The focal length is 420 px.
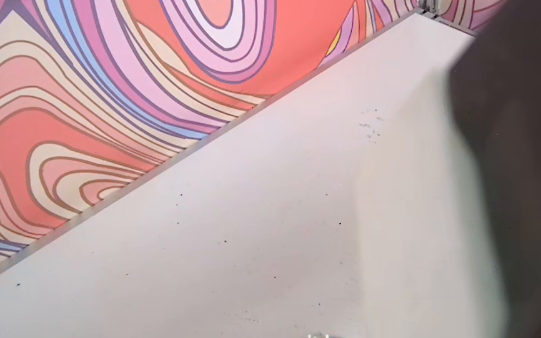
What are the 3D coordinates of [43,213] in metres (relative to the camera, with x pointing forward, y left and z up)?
(0.638, 0.312, -0.058)

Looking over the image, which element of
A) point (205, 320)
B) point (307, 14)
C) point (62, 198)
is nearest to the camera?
point (205, 320)

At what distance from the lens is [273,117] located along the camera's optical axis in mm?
701

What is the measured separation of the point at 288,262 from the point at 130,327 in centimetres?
19.2

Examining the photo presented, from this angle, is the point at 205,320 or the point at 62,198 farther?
the point at 62,198

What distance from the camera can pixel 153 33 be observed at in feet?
1.997

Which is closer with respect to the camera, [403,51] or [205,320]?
[205,320]

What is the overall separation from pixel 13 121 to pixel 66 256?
0.566 ft

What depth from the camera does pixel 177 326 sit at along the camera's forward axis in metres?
0.491

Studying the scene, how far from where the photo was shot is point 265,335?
1.505 ft

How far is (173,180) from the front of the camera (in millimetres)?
650

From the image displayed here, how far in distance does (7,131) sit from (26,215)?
0.119 m

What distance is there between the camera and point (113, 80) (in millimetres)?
607

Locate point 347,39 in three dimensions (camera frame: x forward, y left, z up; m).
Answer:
(0.811, -0.156, 0.239)

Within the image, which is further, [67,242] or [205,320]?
[67,242]

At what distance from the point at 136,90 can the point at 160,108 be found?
46 mm

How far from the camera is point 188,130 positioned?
708mm

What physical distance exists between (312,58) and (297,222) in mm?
355

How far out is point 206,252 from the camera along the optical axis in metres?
0.551

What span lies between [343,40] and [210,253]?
18.83 inches

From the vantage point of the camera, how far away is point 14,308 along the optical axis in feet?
1.836

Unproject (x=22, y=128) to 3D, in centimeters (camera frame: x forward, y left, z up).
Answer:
(57.4, 30.5, 4.8)

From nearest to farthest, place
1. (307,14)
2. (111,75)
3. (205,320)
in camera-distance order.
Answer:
(205,320) → (111,75) → (307,14)
